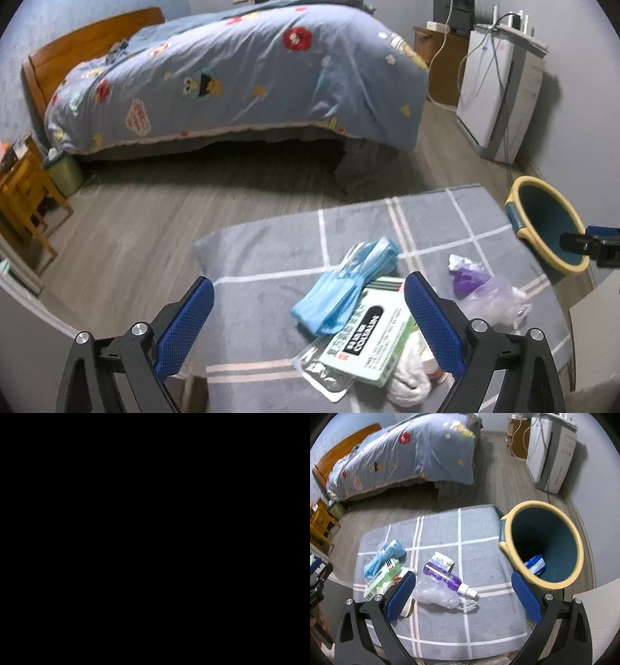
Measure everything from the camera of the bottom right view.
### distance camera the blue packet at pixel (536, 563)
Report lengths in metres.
about 0.385 m

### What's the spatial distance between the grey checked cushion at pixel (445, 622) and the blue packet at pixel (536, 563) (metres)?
about 0.371 m

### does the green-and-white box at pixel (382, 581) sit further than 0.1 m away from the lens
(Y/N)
Y

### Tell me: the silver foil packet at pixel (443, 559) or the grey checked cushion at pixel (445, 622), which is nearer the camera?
the grey checked cushion

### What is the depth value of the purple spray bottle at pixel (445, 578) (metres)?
about 0.234 m

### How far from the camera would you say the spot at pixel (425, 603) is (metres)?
about 0.237 m

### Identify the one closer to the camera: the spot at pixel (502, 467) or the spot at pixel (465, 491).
the spot at pixel (465, 491)

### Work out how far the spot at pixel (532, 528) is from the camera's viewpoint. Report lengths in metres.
about 0.381 m

